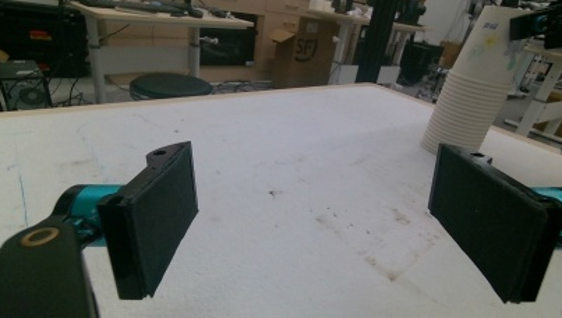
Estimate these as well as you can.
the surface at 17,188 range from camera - 23.2 cm.
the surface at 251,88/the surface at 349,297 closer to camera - The surface at 349,297.
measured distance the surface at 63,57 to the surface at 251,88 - 142.2 cm.
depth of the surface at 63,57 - 222.3 cm.
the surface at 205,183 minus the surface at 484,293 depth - 6.9 cm.
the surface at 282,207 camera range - 25.9 cm.
